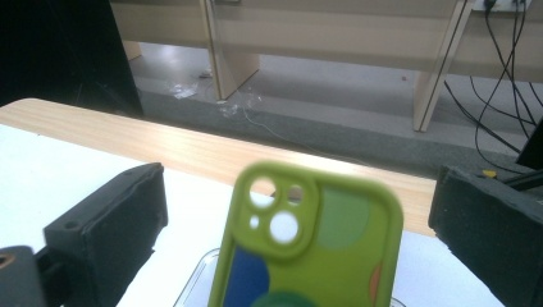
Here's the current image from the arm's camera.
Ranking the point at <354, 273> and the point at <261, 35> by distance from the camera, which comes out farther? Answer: point at <261, 35>
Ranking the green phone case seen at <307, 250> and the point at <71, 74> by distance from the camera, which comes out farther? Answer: point at <71, 74>
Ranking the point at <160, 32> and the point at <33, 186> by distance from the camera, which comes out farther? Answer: point at <160, 32>
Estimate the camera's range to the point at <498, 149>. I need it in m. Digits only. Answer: 1.36
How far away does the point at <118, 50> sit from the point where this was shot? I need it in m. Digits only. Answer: 1.22
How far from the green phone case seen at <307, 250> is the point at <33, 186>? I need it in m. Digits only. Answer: 0.32
